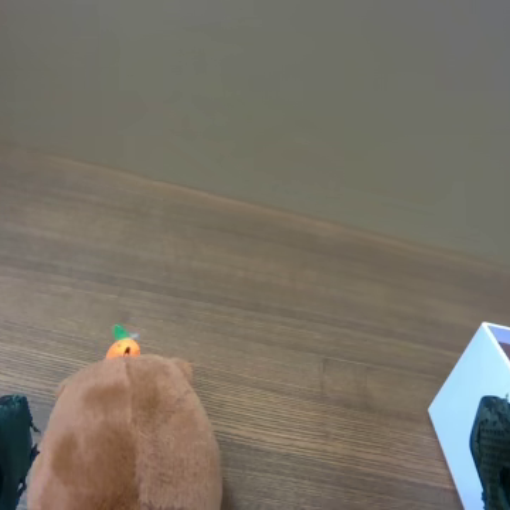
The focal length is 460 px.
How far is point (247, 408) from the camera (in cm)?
32.0
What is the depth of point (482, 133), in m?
0.558
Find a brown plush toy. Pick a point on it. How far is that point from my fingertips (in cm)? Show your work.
Where the fingertips would meet: at (250, 419), depth ≈ 9.5 cm
Brown plush toy: at (129, 448), depth ≈ 19.2 cm
Ahead = object depth - fingertip depth = 19.2 - 9.5 = 9.7 cm
Right of the fingertips ≈ -5.2 cm
Down from the fingertips ≈ 4.7 cm
Straight-line distance = √(ahead² + right² + down²) = √(9.7² + (-5.2)² + 4.7²) = 12.0 cm
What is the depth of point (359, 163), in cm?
58.6
